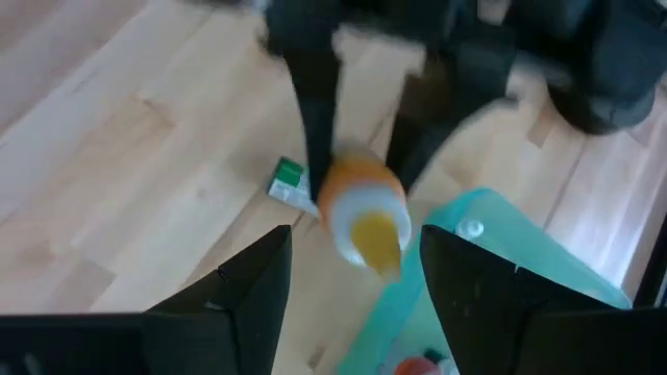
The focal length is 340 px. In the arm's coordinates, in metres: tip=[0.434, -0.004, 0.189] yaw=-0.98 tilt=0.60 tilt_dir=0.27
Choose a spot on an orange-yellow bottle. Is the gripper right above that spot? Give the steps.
Orange-yellow bottle: at (365, 217)
Where the gripper would land: (365, 244)
Error right in the picture ≈ -0.001 m
Error up in the picture ≈ 0.008 m
Picture right, in the arm's axes = (cos(yaw), sin(yaw)) = (cos(-0.98), sin(-0.98)) = (0.557, -0.830)
Picture up, in the arm's axes = (-sin(yaw), cos(yaw)) = (0.830, 0.557)
Move = error right · picture right + error up · picture up = -0.001 · (0.557, -0.830) + 0.008 · (0.830, 0.557) = (0.006, 0.005) m
Target = tip + move = (0.434, -0.004) + (0.006, 0.005) = (0.440, 0.001) m
Distance to move = √(0.006² + 0.005²) = 0.008 m
Lined up (within 0.02 m)? 0.008 < 0.02, so yes
